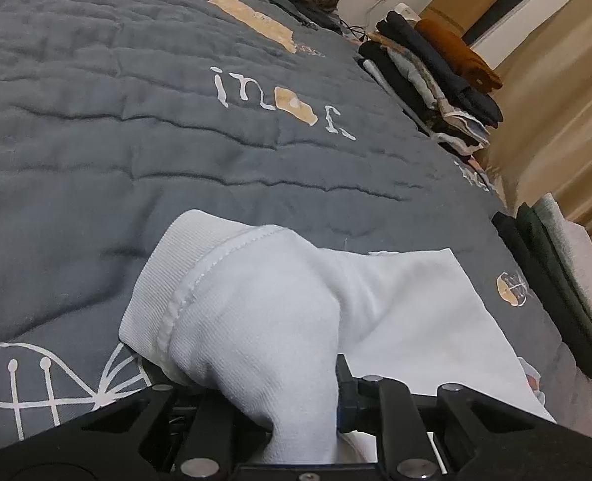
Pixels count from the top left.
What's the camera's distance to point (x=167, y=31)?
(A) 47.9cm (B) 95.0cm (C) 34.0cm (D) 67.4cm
(C) 34.0cm
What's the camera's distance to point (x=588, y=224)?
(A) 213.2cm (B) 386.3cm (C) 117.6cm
(C) 117.6cm
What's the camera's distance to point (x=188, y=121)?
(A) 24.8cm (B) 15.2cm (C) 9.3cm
(A) 24.8cm
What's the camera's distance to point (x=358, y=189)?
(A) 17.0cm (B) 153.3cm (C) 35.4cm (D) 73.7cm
(C) 35.4cm
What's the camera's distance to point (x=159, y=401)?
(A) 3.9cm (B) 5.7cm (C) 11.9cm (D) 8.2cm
(D) 8.2cm
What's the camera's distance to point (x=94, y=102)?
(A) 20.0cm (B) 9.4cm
(A) 20.0cm
